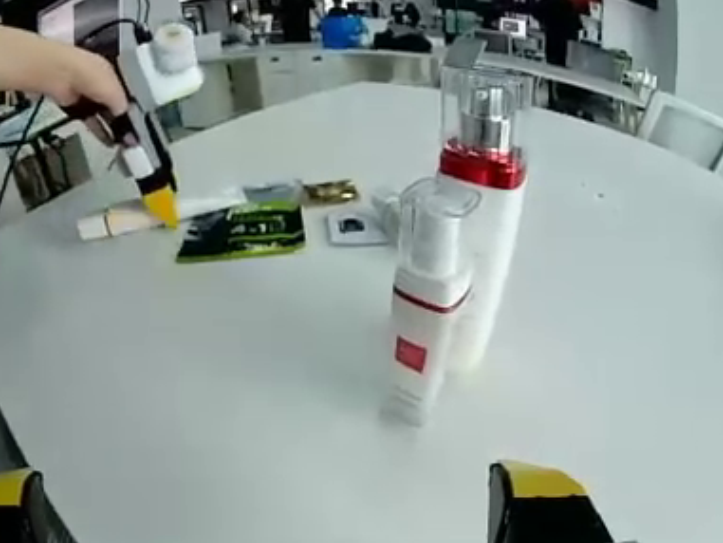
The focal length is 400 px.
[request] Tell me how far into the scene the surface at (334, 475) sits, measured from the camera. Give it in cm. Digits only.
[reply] 17.6
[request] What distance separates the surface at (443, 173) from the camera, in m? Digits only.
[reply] 0.173
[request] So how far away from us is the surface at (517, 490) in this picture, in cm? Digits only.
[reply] 8.5
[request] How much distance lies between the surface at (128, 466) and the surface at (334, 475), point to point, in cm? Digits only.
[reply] 11.0
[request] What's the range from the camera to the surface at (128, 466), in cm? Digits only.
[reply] 16.7
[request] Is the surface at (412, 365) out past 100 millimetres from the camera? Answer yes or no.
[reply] Yes.
